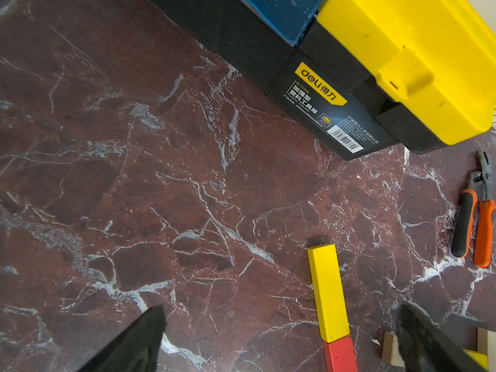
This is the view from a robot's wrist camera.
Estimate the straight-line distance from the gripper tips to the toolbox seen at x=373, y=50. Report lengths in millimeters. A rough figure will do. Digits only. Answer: 157
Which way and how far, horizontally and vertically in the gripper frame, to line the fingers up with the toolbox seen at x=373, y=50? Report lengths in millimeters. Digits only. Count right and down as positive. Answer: (62, -89)
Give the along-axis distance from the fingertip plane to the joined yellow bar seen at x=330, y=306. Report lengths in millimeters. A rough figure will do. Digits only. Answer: 109
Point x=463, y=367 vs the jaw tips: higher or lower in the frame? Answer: lower
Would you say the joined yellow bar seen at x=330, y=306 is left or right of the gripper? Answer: right
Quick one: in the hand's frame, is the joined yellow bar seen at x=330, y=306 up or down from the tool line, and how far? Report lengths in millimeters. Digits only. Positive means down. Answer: 139
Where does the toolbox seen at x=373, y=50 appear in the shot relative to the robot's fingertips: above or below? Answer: above
